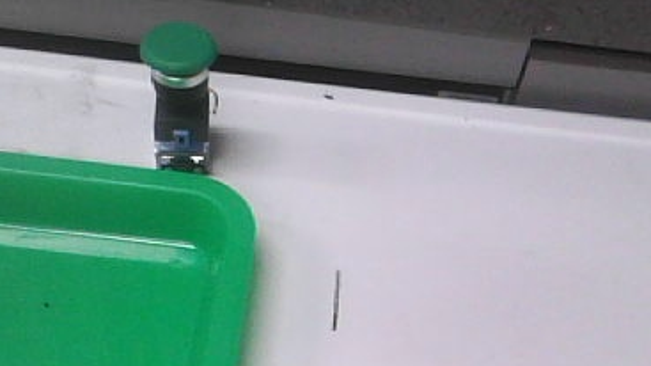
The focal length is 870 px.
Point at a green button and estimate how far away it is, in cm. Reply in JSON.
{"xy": [180, 48], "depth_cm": 43.8}
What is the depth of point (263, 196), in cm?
48.2
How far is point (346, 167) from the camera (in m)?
0.50
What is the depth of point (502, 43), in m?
0.53
